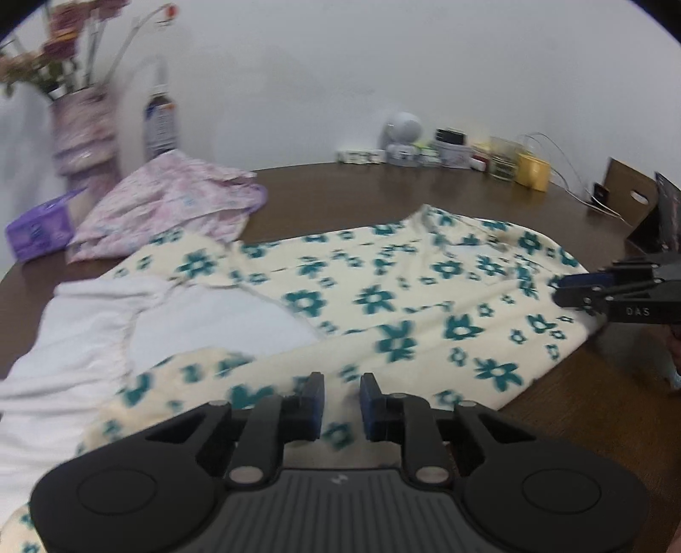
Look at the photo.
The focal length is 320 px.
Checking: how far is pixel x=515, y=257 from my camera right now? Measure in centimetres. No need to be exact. About 31cm
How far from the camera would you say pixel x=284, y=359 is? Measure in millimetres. About 164mm
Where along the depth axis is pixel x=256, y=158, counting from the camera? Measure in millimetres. About 607mm
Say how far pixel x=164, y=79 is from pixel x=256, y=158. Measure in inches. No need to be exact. About 11in
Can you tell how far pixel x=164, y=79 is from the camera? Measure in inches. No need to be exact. About 17in
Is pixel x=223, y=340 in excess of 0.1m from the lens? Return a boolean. True
